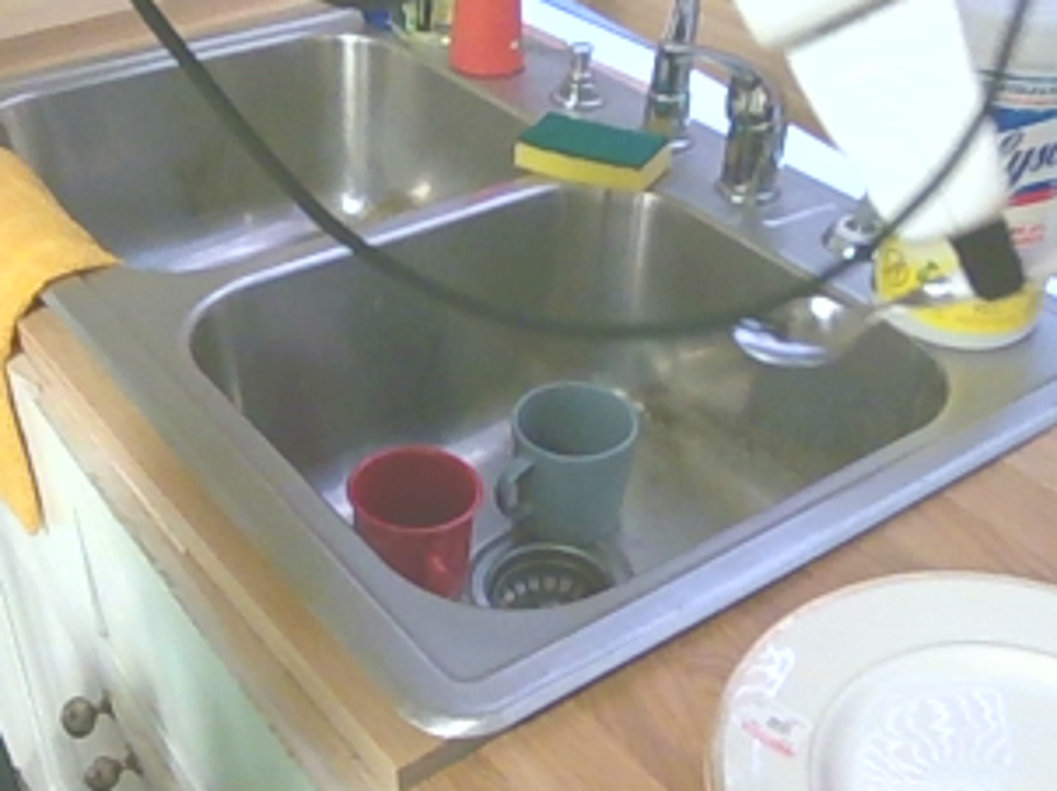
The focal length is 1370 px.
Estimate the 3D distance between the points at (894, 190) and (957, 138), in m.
0.03
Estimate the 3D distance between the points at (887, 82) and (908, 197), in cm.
4.0
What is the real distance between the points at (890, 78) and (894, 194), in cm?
3.9
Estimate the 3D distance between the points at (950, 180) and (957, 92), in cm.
2.9
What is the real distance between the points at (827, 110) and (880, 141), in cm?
1.9
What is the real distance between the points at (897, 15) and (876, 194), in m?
0.06
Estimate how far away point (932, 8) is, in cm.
40.2
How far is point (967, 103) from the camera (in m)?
0.41
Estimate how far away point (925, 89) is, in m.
0.41
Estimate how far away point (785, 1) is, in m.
0.41
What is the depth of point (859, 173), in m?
0.43
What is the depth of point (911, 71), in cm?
41.0
